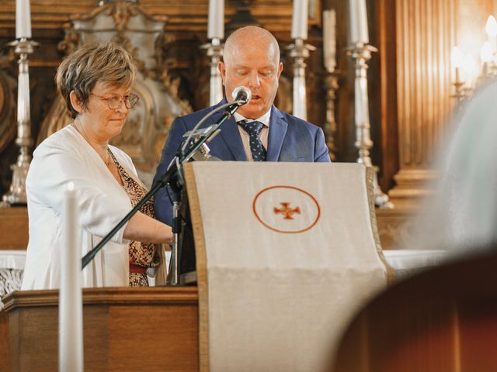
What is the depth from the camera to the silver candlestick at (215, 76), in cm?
808.1
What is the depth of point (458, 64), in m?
8.94
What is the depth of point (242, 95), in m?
4.09
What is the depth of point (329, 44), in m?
9.07
